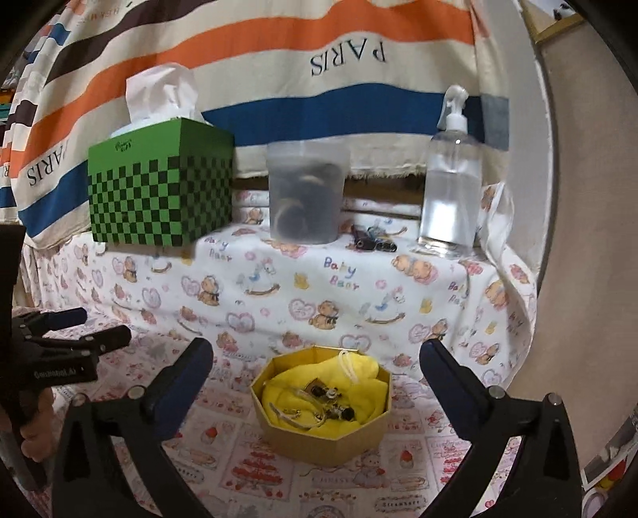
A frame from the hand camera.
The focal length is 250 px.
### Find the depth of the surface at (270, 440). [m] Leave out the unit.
0.157

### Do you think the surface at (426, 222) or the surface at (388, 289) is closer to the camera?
surface at (388, 289)

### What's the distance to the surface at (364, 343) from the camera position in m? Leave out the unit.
0.263

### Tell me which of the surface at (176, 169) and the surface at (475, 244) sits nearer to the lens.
surface at (176, 169)

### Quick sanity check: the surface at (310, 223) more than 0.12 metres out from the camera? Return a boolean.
true

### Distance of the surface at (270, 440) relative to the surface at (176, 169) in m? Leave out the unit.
0.254

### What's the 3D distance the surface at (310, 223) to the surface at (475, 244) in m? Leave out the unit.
0.205

